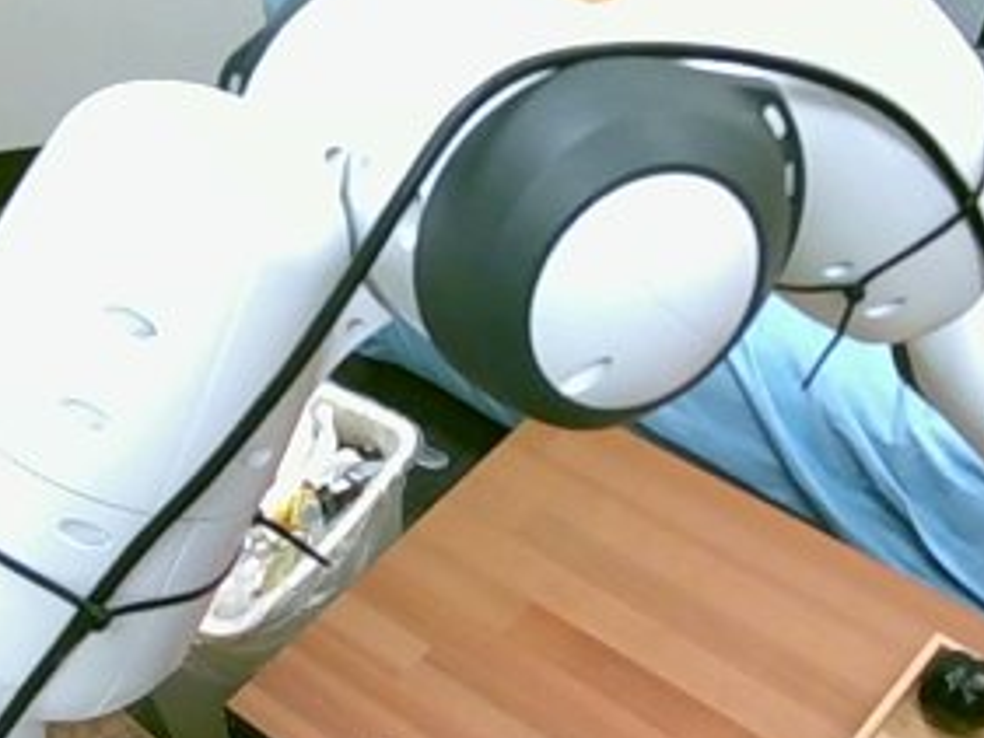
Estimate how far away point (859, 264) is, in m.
0.489
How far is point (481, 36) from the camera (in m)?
0.400
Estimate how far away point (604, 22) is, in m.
0.413
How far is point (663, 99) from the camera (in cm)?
37.4
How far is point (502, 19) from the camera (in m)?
0.404
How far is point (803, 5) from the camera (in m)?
0.426
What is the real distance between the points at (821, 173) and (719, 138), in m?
0.092
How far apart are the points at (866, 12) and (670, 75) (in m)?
0.091
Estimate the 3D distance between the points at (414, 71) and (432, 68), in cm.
0.6
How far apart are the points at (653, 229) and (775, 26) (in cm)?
10.6
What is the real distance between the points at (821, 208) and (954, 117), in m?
0.053
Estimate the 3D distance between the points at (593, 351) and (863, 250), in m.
0.154
